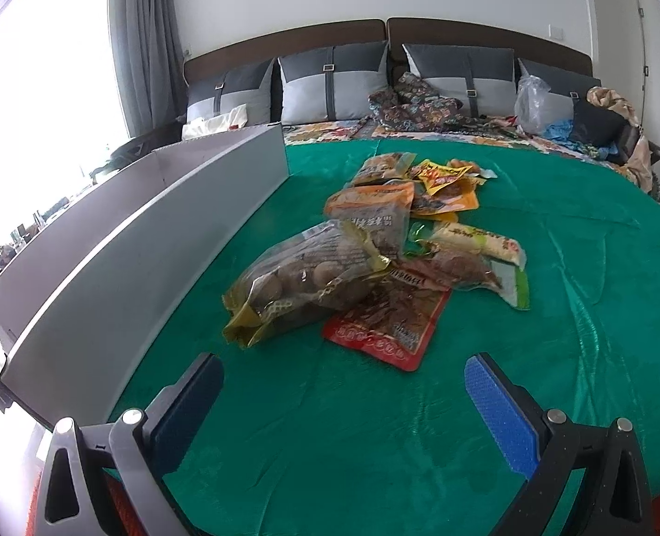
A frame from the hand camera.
Operator: Range to the spot at pixel x=278, y=96?
Robot: 130.0 cm or so.
Operator: Range to the spot at pixel x=539, y=280?
Robot: 21.0 cm or so.
Operator: Range to the spot at pixel x=218, y=214?
Robot: 29.7 cm or so.
Operator: Range to the spot at pixel x=278, y=508?
Robot: 10.9 cm or so.
